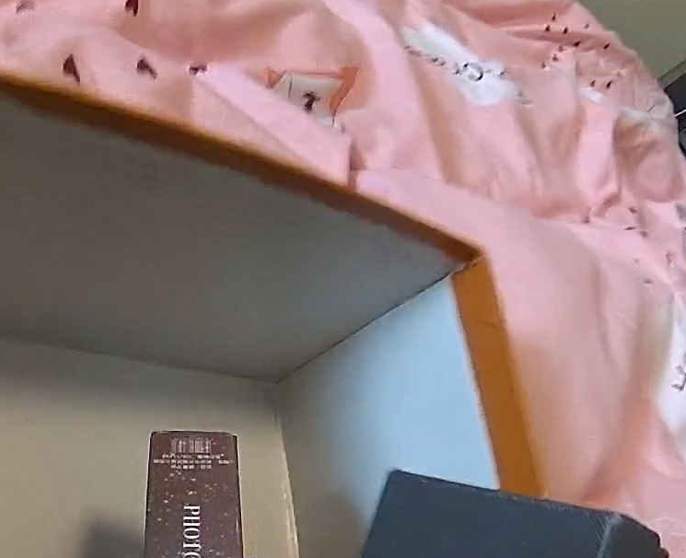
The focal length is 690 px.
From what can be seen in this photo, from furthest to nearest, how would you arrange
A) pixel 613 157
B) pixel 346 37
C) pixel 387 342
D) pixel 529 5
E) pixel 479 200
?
pixel 529 5
pixel 613 157
pixel 346 37
pixel 479 200
pixel 387 342

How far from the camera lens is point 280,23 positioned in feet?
1.364

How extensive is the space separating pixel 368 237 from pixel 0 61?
16.4 centimetres

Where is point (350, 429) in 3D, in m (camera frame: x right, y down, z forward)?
(0.003, 0.054, 0.247)

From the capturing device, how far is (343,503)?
0.242 meters

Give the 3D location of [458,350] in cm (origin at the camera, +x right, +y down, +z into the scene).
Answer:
(3.7, 2.2, 21.8)

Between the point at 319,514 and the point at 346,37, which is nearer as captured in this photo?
the point at 319,514

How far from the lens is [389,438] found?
232 millimetres

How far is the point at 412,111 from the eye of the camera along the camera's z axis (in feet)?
1.531

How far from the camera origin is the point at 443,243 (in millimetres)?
215

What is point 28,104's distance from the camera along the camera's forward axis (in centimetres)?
13.3

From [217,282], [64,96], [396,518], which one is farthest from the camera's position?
[217,282]

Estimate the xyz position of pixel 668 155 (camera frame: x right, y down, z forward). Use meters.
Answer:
(0.477, -0.197, 0.913)

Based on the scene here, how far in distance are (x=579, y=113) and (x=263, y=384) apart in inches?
24.03

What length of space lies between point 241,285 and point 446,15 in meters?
0.619

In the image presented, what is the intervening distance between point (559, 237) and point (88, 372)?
26.6 centimetres

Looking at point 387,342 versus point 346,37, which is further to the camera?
point 346,37

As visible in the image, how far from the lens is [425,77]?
1.805 feet

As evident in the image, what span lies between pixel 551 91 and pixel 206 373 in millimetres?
615

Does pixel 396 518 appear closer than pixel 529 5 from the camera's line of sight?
Yes

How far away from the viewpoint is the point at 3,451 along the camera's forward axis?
194 millimetres

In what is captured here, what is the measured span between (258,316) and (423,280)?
5.8cm

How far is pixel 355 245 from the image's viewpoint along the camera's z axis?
0.208 meters
